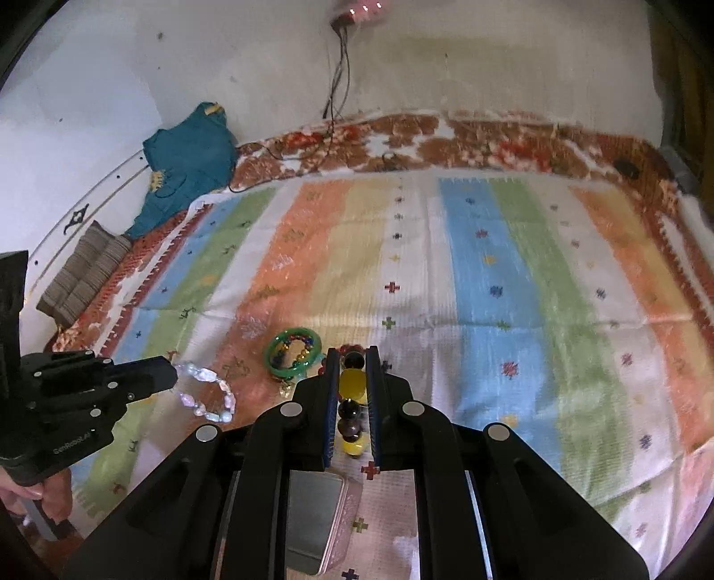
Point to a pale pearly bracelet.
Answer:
[206, 393]

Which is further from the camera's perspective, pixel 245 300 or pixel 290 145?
pixel 290 145

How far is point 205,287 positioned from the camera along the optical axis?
0.445m

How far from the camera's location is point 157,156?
81.2cm

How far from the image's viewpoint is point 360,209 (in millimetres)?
516

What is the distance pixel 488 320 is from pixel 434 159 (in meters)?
0.492

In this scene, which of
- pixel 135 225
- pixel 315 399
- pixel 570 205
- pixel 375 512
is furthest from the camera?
pixel 135 225

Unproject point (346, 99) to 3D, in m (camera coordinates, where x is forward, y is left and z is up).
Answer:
(0.758, 0.034, 0.646)

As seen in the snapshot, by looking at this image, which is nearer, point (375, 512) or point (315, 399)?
point (315, 399)

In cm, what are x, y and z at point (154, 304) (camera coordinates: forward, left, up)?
(44.7, 40.9, -2.6)

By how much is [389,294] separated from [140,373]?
0.300 meters

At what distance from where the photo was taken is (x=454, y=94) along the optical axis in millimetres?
662

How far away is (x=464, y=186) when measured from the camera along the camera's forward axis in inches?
20.76

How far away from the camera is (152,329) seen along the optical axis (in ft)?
1.314

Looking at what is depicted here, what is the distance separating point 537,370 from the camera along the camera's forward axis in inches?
9.85

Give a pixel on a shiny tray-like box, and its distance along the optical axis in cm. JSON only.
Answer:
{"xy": [316, 521], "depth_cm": 14.7}

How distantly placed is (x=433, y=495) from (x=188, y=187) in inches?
38.06

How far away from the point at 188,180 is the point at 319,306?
729 millimetres

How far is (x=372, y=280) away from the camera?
0.384 meters
